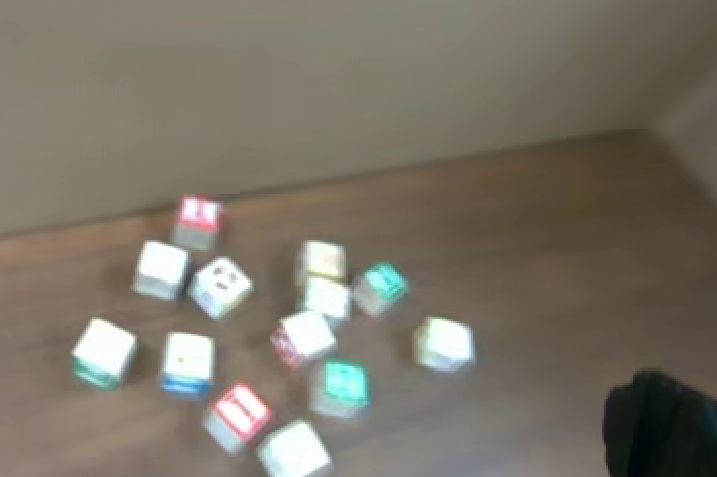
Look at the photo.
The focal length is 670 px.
[request] Taking image rows numbered from the bottom, is the row of the red-edged block near (238, 416) minus the row of the pale wooden cube near (162, 265) positive or negative?
[reply] negative
[request] Tapping the pale wooden cube near (162, 265) on its left edge sends it which way, toward the centre or away from the centre of the image?
[reply] toward the centre
[request] Does dragging the red-edged block near (238, 416) rightward take it away from the middle of the image?
[reply] no
